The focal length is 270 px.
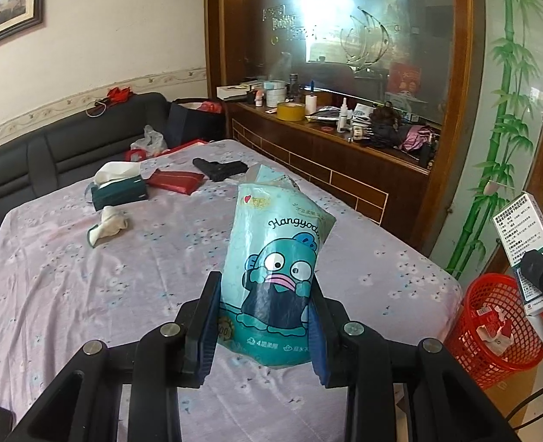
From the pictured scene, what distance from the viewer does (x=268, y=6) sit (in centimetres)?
97.4

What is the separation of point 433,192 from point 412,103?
0.962ft

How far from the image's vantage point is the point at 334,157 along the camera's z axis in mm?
794

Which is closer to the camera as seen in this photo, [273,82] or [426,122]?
[426,122]

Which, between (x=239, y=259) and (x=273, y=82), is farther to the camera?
(x=273, y=82)

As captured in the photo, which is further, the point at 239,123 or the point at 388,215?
the point at 239,123

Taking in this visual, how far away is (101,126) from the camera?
1.276m

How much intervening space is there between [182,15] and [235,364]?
6.546 ft

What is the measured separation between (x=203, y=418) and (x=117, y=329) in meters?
0.185

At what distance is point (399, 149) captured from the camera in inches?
25.94

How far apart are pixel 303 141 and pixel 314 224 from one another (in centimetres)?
82.5

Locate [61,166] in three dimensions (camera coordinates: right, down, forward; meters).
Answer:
(-1.242, -0.307, 1.179)

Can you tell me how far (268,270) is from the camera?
9.8 cm

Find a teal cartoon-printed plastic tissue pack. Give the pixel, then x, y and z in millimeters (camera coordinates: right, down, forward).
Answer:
(277, 268), at (2, 18, 98)

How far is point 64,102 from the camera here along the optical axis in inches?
47.12

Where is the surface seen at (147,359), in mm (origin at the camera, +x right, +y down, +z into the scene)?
(-35, 40, 63)

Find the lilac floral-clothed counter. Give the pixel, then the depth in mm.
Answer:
[92, 311], 338 mm

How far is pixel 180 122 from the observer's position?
1335 mm

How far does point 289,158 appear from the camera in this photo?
973mm
